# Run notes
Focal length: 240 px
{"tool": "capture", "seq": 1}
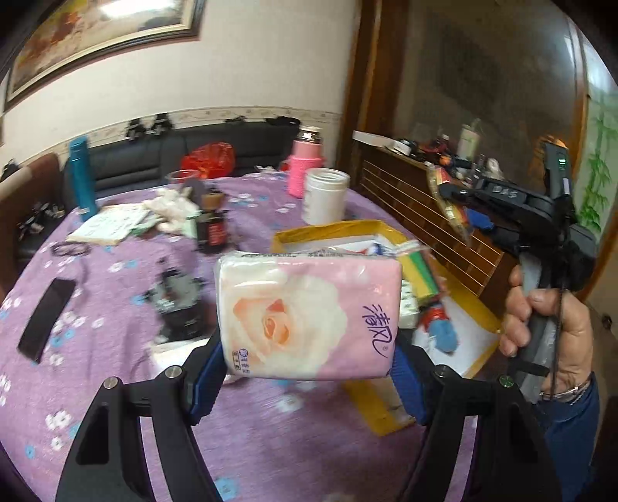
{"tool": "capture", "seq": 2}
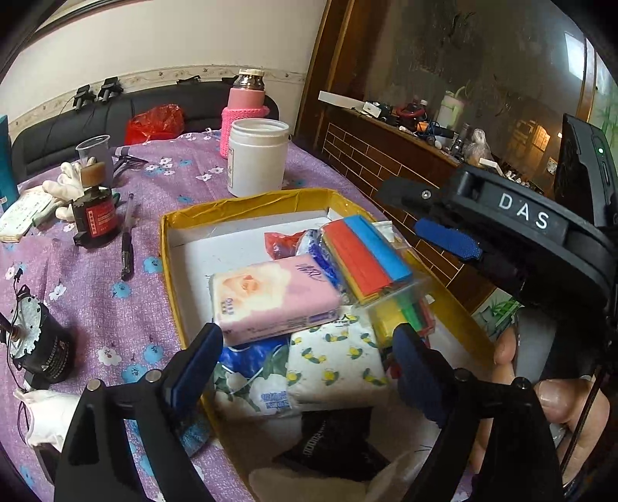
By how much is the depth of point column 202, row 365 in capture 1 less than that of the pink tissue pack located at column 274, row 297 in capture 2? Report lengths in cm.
6.1 cm
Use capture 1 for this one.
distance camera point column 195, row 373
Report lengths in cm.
7.2 cm
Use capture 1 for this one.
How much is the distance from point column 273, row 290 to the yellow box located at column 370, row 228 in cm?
39.5 cm
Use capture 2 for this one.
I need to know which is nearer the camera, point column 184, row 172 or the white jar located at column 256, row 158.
the white jar located at column 256, row 158
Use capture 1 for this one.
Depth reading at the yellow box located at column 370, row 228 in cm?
45.3 cm
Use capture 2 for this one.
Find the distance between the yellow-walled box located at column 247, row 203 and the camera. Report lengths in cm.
26.1 cm
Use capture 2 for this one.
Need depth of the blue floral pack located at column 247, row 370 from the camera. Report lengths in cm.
13.1 cm
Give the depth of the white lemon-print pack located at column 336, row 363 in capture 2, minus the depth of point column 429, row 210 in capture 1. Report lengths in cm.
-83.5 cm
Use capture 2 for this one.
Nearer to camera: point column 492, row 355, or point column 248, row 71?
point column 492, row 355
